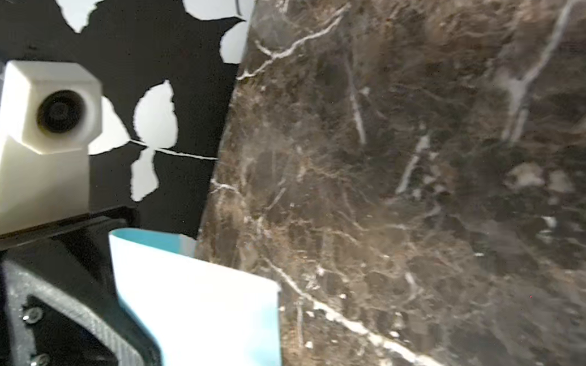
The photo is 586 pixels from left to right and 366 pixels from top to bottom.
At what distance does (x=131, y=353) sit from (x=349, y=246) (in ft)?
0.618

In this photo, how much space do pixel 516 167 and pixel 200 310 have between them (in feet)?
0.528

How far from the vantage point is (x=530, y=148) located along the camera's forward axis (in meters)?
0.190

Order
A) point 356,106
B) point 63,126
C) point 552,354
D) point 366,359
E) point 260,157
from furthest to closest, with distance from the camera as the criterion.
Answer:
point 260,157 → point 356,106 → point 366,359 → point 552,354 → point 63,126

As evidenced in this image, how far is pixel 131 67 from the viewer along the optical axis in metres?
0.587

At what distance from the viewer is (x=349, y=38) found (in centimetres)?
34.0

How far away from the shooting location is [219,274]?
0.389ft

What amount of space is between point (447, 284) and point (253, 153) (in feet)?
1.039

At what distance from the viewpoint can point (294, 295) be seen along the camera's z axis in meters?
0.344

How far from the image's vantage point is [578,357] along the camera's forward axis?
0.523ft

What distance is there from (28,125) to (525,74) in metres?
0.224

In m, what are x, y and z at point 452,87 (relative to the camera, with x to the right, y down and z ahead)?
(0.092, -0.052, 0.235)

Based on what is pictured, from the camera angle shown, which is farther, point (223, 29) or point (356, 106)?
point (223, 29)

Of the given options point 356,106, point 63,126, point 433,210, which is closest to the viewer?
point 63,126

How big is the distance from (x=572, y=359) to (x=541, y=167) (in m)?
0.075

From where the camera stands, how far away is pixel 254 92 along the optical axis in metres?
0.527

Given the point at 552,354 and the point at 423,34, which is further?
the point at 423,34

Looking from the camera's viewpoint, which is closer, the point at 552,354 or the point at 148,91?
the point at 552,354

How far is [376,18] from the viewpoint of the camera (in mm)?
311

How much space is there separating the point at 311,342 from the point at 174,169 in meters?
0.442

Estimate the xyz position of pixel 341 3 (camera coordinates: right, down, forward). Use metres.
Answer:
(0.043, -0.156, 0.362)

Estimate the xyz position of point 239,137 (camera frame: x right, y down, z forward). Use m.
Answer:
(-0.080, -0.061, 0.547)

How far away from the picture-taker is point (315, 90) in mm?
376
